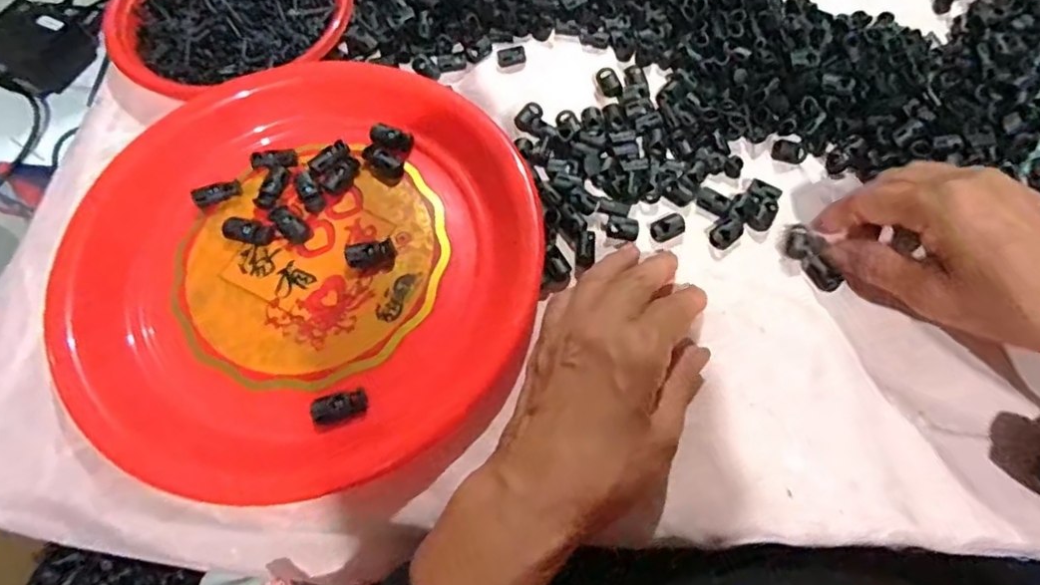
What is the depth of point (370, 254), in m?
0.345
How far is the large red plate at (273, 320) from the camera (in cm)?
34.5
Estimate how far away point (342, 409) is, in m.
0.305
